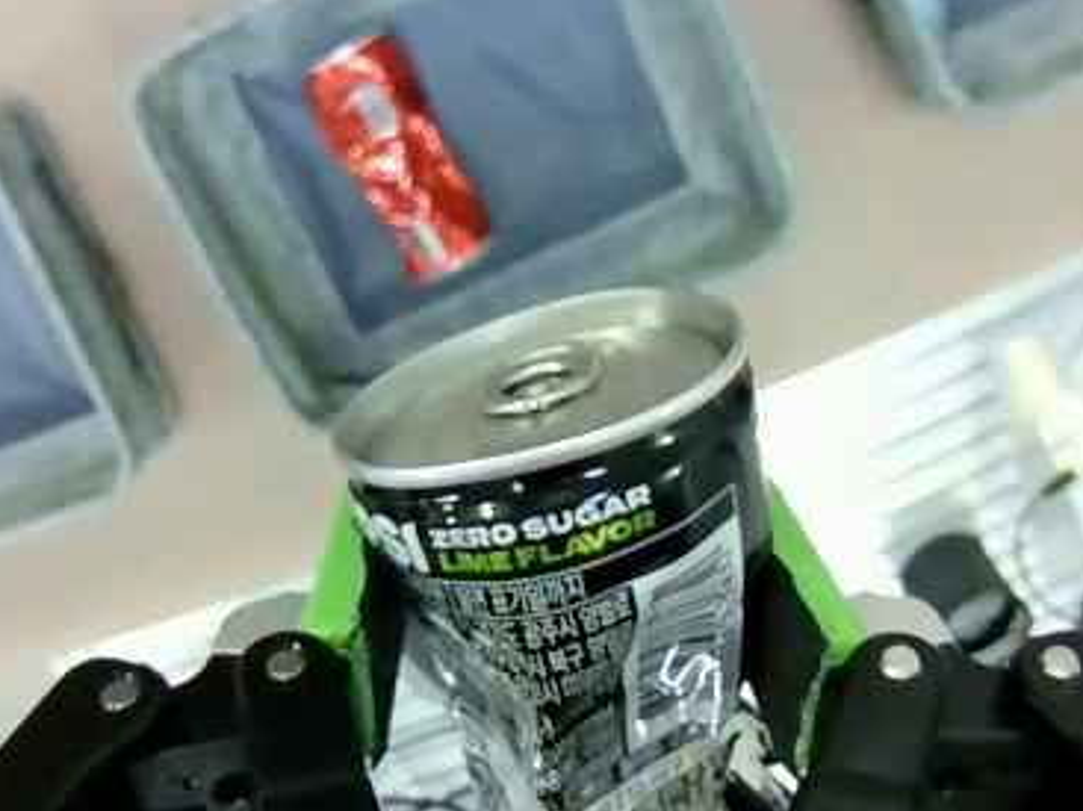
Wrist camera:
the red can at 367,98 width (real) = 4.8 cm
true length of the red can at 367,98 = 12.4 cm
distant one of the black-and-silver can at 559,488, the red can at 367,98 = the red can
